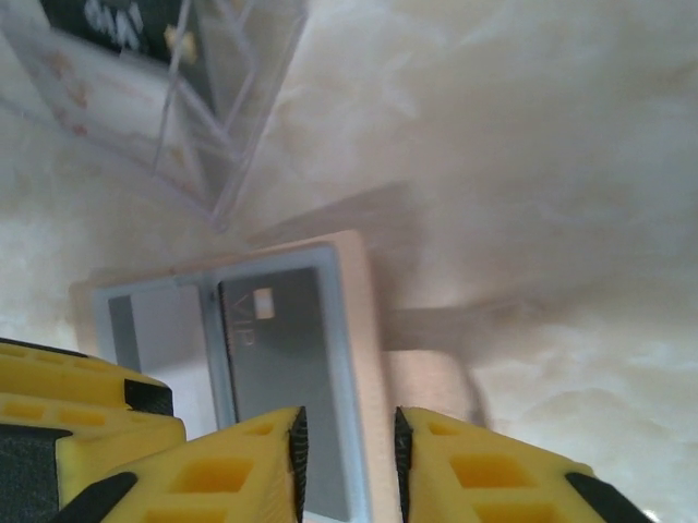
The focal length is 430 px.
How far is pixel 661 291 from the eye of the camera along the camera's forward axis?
133 millimetres

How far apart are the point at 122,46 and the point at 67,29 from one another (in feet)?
0.08

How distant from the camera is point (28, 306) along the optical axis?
226mm

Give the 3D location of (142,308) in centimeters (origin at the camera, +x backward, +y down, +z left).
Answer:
(-19.1, 1.9, 9.3)

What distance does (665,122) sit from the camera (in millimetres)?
132

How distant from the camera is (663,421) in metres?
0.13

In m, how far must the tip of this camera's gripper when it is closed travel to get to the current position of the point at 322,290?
0.06

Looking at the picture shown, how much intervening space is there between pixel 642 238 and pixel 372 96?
0.10m

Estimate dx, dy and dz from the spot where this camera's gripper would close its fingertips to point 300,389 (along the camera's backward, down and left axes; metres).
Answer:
(-0.057, 0.008, 0.018)

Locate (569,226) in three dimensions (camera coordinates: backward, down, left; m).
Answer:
(-0.141, -0.013, -0.073)

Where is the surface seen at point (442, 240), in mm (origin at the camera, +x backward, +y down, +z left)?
(-155, -9, -34)

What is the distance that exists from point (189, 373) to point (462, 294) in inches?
4.66

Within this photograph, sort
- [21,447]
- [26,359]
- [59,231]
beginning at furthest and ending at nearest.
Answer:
[59,231], [26,359], [21,447]

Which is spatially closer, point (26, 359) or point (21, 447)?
point (21, 447)

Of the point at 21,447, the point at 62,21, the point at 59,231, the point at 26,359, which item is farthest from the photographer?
the point at 59,231

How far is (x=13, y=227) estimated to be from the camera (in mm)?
227

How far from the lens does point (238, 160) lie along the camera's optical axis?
0.578 feet

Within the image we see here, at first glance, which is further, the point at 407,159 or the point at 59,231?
the point at 59,231

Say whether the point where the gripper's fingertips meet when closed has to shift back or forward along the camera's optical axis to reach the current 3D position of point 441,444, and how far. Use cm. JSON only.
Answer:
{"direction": "back", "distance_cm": 2.1}

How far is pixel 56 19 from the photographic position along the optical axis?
154 millimetres

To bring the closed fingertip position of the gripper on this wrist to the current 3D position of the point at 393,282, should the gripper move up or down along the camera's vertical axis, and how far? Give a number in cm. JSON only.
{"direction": "up", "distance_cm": 2.9}

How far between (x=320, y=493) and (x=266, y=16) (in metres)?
0.17

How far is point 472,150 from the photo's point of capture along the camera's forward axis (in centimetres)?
15.1

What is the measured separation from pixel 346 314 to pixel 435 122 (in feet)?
0.25

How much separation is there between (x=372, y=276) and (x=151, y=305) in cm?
10.1

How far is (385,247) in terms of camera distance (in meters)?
0.16

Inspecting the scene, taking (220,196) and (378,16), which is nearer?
(378,16)
